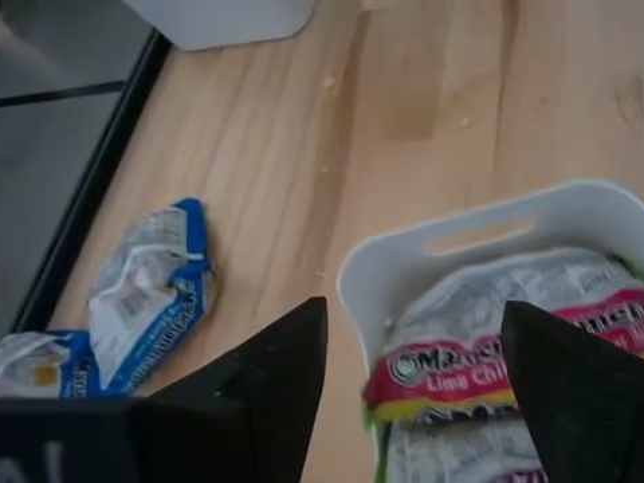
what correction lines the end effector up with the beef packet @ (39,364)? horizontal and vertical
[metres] Shift it 0.271 m to the left and 0.141 m down.
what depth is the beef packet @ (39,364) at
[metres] 0.326 m, roughly.
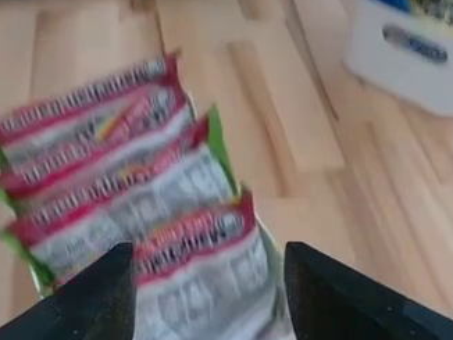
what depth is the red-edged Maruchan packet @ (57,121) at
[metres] 0.269 m, roughly.
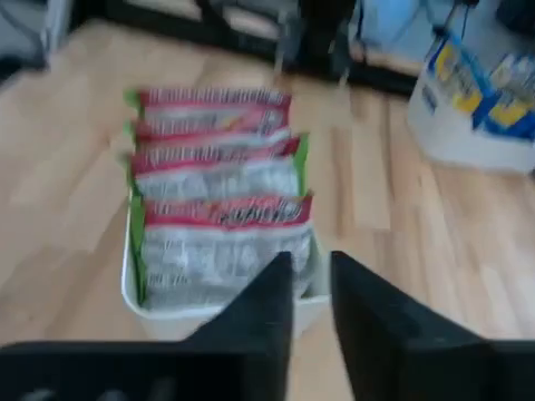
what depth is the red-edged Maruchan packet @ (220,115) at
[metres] 0.294 m, roughly.
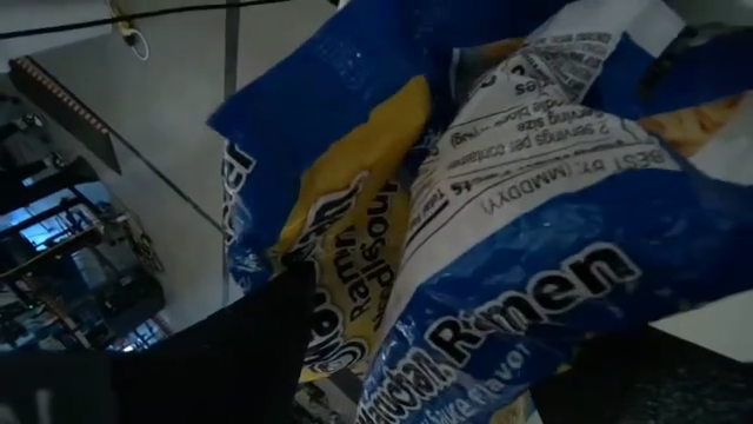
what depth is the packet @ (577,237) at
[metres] 0.055 m, roughly.
